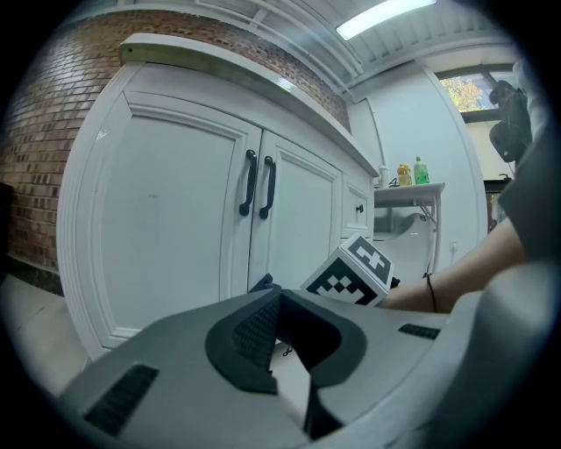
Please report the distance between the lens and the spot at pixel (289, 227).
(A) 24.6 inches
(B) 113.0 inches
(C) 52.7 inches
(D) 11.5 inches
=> D
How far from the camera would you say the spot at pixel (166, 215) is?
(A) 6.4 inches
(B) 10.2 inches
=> A
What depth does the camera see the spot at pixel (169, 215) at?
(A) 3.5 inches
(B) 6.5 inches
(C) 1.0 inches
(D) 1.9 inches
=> B
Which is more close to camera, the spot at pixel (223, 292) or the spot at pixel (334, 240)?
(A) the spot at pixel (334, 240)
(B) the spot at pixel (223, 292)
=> B
